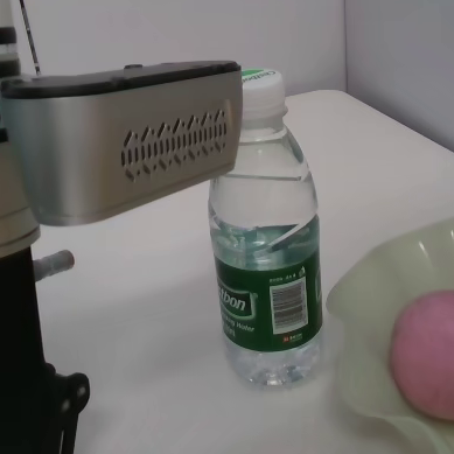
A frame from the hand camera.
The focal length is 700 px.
breadth of the bottle at pixel [266, 255] = 2.3 inches.
the bottle at pixel [266, 255] distance to camera = 14.7 inches.
range the bottle at pixel [266, 255] to the peach at pixel [452, 356] = 4.1 inches.
